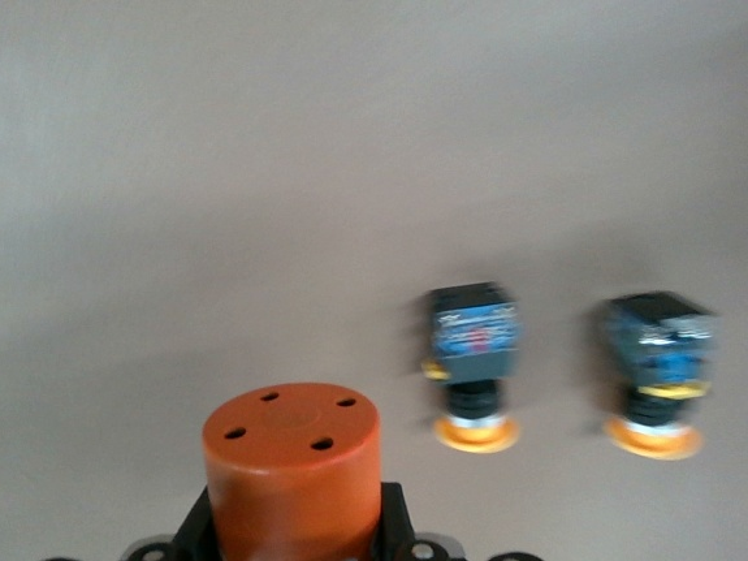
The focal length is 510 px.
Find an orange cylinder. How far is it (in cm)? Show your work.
Pixel: (293, 449)
Opposite edges: (212, 506), (380, 502)
Span in the image = sqrt((380 - 212)^2 + (506 - 502)^2) = 168 px
Physical span ≈ 4.3 cm
Distance = focal length * physical span / span in the image = 510 * 4.3 / 168 = 13.1 cm
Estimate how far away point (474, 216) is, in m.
0.232
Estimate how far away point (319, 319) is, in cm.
24.9
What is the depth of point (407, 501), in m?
0.296
